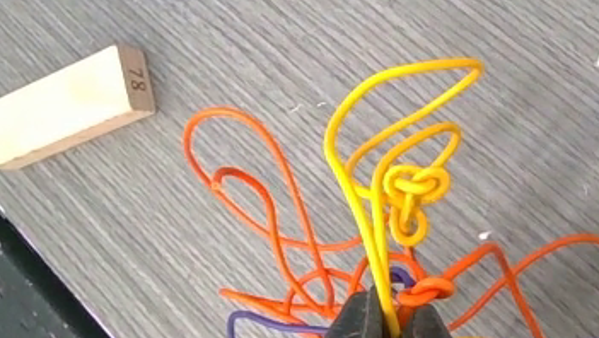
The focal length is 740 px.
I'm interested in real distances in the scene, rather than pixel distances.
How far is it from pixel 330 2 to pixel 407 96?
4.2 cm

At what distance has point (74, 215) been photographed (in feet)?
0.998

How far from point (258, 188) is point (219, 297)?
0.139 feet

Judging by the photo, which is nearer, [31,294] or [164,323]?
[164,323]

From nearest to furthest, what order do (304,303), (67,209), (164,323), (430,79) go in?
(430,79), (304,303), (164,323), (67,209)

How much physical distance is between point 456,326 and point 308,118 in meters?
0.085

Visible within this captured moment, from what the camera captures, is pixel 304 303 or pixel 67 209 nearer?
pixel 304 303

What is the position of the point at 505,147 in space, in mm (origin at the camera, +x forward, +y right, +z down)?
(216, 62, -6)

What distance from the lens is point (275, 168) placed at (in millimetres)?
257

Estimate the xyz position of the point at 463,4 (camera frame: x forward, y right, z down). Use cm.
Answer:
(22.5, 5.0, -5.0)

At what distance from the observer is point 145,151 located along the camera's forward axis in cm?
28.6

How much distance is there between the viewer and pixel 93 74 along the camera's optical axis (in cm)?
28.0

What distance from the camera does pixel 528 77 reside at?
0.213 m

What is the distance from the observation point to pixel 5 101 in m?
0.303

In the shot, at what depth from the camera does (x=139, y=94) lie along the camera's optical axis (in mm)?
278

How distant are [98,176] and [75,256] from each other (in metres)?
0.034

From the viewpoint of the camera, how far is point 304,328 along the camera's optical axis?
9.75 inches

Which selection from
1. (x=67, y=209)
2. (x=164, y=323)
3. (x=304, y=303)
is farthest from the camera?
(x=67, y=209)

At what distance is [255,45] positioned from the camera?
0.863 feet

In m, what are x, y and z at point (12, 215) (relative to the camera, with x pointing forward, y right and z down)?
(0.321, -0.116, 0.020)

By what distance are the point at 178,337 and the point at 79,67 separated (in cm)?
10.4

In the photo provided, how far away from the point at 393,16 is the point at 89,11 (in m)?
0.128
